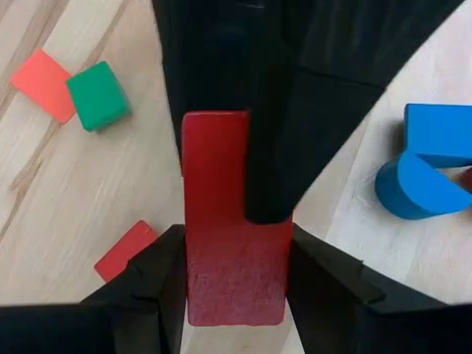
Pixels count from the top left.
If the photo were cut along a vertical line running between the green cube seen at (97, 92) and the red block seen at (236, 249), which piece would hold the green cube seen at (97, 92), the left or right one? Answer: Left
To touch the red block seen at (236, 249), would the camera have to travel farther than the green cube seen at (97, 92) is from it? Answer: No
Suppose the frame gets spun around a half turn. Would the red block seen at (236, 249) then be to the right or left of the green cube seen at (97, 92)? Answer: Left
